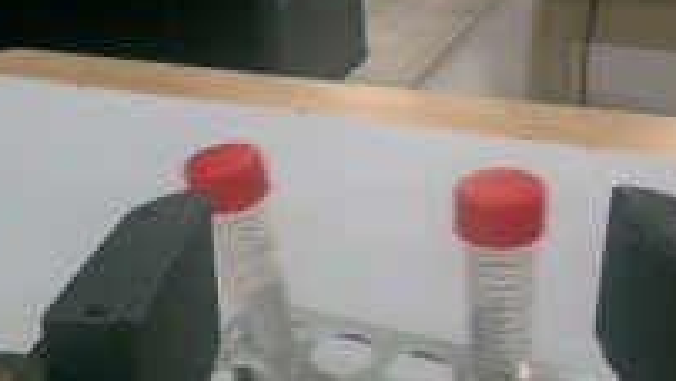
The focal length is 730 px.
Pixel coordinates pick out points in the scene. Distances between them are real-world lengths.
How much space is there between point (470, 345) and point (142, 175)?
330 millimetres

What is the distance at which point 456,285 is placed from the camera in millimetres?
349

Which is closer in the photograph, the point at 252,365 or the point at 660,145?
the point at 252,365

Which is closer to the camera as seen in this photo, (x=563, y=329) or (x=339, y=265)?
(x=563, y=329)

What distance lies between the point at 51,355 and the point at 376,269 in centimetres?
29.8

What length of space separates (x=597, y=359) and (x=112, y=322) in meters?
0.269

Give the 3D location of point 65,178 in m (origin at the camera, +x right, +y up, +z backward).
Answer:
(-0.175, 0.007, -0.474)

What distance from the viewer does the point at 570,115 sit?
541 mm

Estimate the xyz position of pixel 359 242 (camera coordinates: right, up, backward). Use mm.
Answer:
(12, -28, -388)

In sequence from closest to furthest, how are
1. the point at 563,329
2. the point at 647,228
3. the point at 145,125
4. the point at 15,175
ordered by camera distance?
1. the point at 647,228
2. the point at 563,329
3. the point at 15,175
4. the point at 145,125

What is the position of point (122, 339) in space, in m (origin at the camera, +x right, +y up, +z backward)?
(-0.021, -0.015, -0.071)

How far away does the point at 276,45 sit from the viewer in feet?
5.752

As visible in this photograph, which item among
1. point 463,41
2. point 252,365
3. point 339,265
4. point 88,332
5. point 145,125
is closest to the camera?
point 88,332

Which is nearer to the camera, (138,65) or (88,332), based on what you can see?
(88,332)

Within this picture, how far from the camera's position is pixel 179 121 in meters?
0.535

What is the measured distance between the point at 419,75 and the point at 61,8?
1.175 metres

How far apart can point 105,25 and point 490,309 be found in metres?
1.555

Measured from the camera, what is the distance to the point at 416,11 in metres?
3.014

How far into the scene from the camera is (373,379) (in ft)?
0.655

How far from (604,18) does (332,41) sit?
0.815 meters

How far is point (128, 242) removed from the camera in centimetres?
8.9

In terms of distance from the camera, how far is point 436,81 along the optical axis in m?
2.359

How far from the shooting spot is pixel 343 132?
501 millimetres
